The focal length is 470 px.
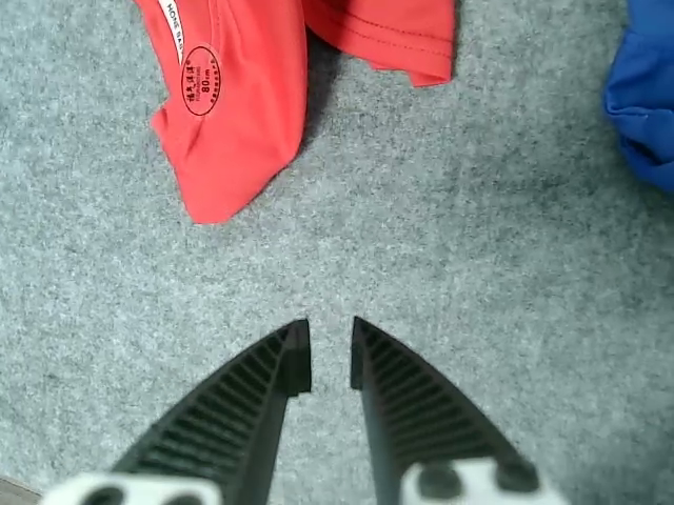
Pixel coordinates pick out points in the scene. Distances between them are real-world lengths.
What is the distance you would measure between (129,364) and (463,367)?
0.191 m

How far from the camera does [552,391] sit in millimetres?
225

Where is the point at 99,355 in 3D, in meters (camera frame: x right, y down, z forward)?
(-0.141, 0.061, 0.286)

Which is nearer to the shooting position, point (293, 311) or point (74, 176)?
point (293, 311)

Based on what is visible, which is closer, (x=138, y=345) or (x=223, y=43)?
(x=223, y=43)

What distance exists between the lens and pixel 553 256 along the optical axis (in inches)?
8.75

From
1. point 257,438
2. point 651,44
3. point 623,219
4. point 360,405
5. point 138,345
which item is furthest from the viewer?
point 138,345

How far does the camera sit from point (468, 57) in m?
0.225

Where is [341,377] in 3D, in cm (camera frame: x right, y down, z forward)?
(0.3, 6.5, 25.1)

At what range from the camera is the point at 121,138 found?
273mm

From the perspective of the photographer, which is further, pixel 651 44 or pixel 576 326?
pixel 576 326

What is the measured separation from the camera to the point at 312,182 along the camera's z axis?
0.247m

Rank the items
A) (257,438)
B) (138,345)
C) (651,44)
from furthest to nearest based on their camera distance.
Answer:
(138,345), (651,44), (257,438)

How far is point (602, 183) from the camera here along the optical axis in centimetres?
21.6

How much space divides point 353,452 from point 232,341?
88 mm

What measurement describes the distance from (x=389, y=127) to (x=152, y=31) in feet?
0.445

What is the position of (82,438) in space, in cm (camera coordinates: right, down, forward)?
(-15.5, 11.3, 29.2)

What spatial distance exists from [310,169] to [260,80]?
0.049 m

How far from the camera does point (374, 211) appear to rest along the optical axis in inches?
9.48

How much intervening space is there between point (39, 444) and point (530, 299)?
0.304m

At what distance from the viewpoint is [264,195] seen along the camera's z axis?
0.833 feet

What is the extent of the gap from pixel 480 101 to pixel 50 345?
0.932ft

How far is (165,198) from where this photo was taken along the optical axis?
26.8 centimetres
